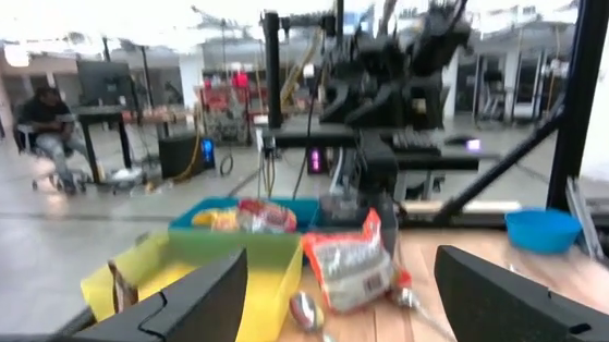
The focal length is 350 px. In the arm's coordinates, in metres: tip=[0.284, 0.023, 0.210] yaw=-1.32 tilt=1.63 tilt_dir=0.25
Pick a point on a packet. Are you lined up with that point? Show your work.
Packet: pixel (349, 257)
Going straight down, the gripper lands: below the picture
Error right in the picture ≈ 0.029 m
Error up in the picture ≈ 0.315 m
Picture right, in the arm's axes = (cos(yaw), sin(yaw)) = (cos(-1.32), sin(-1.32)) = (0.248, -0.969)
Picture up, in the arm's axes = (-sin(yaw), cos(yaw)) = (0.969, 0.248)
Move = error right · picture right + error up · picture up = 0.029 · (0.248, -0.969) + 0.315 · (0.969, 0.248) = (0.312, 0.050) m
New position = tip + move = (0.284, 0.023) + (0.312, 0.050) = (0.596, 0.073) m
Length of the move = √(0.312² + 0.050²) = 0.316 m
Lined up (within 0.02 m)? 0.316 ≥ 0.02, so no
